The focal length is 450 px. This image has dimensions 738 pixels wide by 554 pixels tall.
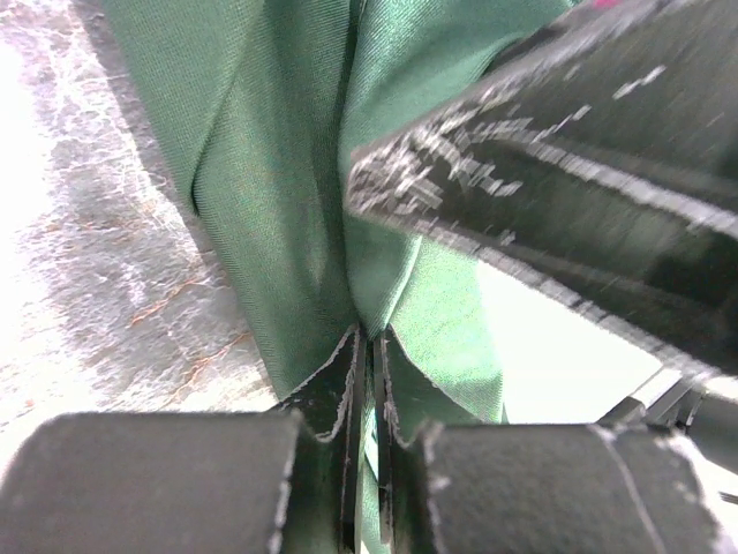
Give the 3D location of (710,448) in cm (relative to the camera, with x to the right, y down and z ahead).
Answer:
(26.8, 13.6, 35.8)

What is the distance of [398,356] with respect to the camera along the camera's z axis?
0.383ft

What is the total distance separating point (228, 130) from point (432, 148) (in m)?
0.051

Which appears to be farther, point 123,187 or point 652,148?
point 123,187

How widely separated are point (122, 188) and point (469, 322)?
0.117 m

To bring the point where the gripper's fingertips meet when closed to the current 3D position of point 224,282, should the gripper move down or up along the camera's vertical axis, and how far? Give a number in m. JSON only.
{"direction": "up", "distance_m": 0.018}

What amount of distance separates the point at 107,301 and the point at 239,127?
0.171ft

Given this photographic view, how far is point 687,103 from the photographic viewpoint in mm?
63

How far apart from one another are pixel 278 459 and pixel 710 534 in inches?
1.17

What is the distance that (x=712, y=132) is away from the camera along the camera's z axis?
65 mm

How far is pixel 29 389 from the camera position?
0.103m

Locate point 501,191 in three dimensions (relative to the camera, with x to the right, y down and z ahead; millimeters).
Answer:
(23, -16, 84)

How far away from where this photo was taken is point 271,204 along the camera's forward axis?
11.7 centimetres

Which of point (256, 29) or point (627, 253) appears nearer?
point (627, 253)

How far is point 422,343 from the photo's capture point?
0.517 ft

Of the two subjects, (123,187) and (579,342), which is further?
(579,342)

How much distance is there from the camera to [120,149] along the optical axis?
0.330ft

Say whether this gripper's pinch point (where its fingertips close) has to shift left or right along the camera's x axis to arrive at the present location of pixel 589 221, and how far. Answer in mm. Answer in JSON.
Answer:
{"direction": "right", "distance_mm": 39}

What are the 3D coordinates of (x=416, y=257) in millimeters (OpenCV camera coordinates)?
(13, -7, 143)

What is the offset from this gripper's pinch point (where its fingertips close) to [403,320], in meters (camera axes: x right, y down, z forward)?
(0.011, -0.005, 0.001)

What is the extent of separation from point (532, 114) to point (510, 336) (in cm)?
15.2

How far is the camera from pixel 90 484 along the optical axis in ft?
0.102

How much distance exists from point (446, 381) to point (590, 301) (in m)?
0.093

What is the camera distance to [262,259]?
4.70 inches

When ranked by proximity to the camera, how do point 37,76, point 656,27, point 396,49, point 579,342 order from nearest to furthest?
point 656,27, point 37,76, point 396,49, point 579,342

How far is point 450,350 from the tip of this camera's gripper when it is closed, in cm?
3.3

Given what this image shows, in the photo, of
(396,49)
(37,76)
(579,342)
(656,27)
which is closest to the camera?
(656,27)
